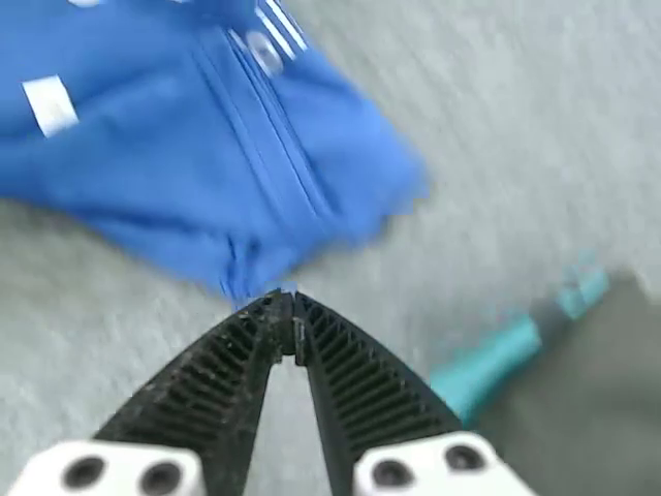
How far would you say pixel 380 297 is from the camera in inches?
9.98

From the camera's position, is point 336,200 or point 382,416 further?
point 336,200

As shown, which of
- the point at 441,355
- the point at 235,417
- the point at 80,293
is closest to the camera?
the point at 235,417

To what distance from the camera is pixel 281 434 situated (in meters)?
0.257

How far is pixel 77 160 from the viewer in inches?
8.16

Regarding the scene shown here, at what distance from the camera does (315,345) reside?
0.112m

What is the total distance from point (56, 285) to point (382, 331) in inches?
6.54

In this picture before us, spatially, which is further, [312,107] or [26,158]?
[312,107]

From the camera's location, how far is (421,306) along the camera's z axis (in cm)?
25.8

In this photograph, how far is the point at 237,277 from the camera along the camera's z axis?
24.0 centimetres

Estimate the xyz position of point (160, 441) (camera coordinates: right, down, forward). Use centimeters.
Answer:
(-2.8, 3.4, 8.1)

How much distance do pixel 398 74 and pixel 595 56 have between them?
11.1 cm

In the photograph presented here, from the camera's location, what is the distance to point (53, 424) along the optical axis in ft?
0.780

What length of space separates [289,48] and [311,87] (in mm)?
21

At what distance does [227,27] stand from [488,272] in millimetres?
184

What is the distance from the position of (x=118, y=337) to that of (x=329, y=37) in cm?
18.2

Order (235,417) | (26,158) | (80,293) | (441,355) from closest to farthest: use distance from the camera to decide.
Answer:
1. (235,417)
2. (26,158)
3. (80,293)
4. (441,355)

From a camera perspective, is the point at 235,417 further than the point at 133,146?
No

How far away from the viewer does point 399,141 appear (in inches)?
9.54

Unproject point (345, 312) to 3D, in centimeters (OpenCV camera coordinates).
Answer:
(1.1, 3.8, 25.2)

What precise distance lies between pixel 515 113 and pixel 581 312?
0.111 m

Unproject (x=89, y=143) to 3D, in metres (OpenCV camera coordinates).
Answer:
(-0.103, -0.043, 0.206)

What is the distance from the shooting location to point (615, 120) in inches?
10.27
